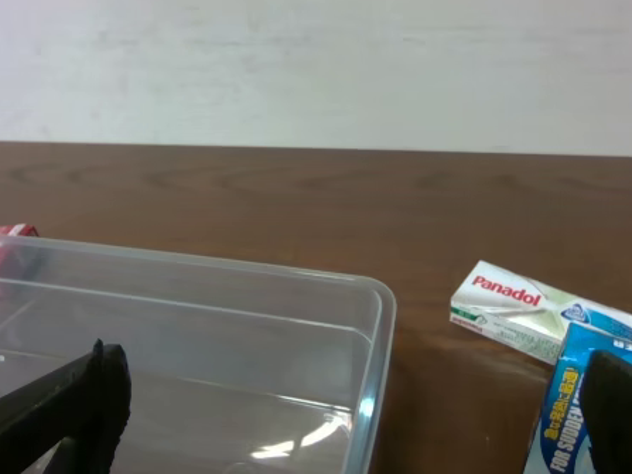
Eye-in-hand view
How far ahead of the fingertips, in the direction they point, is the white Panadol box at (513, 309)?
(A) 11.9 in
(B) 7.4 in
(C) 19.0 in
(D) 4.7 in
(B) 7.4 in
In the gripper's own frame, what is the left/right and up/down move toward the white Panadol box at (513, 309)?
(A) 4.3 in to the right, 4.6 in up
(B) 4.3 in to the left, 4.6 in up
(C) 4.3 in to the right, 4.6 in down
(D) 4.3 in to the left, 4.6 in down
(C) 4.3 in to the right, 4.6 in down
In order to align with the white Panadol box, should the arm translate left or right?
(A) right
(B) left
(A) right
